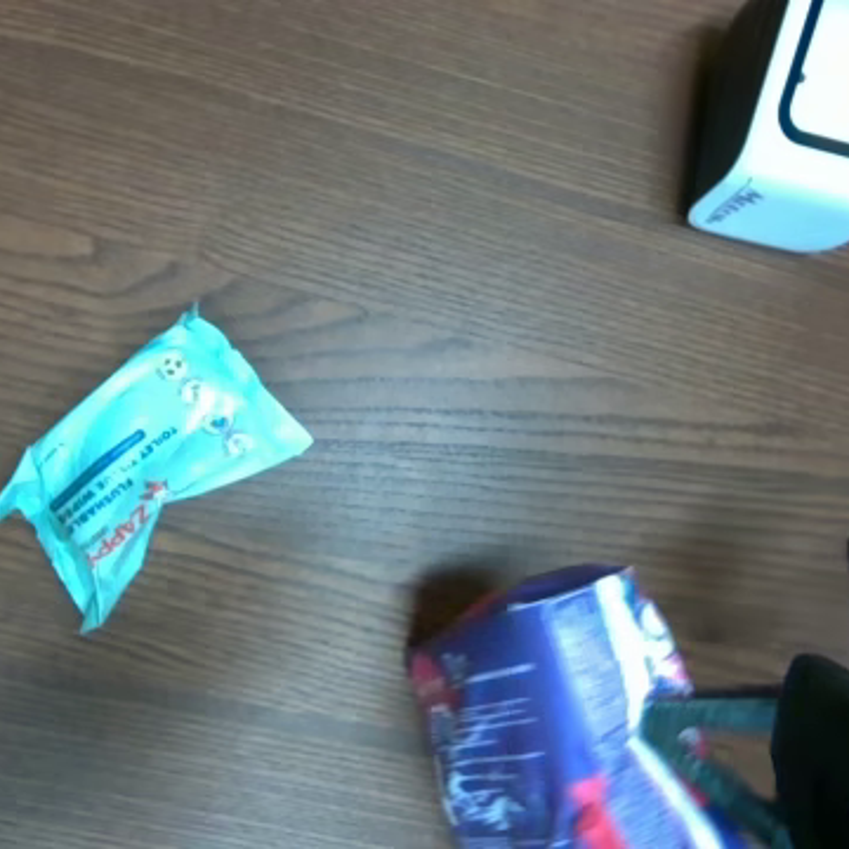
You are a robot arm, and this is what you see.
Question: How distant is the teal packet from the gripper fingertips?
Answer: 24.8 centimetres

